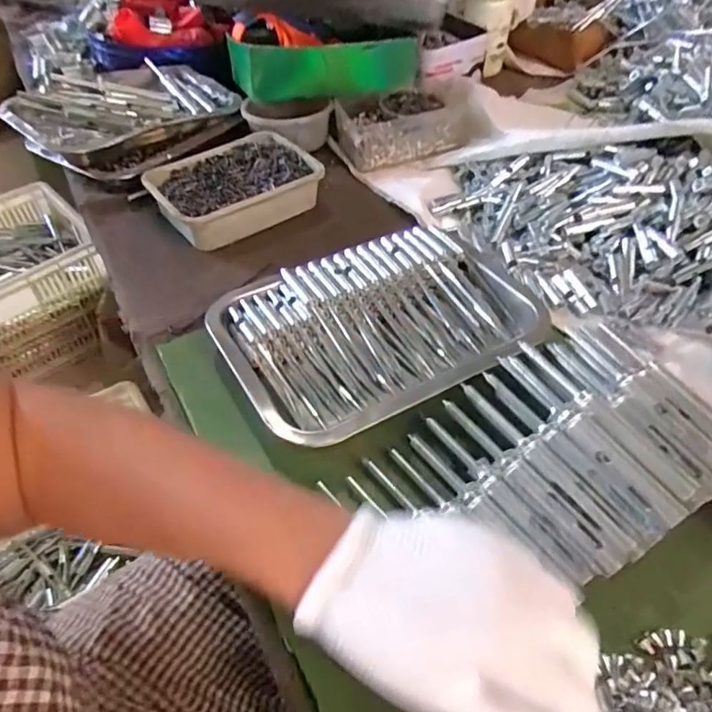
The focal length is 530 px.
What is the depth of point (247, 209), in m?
0.579
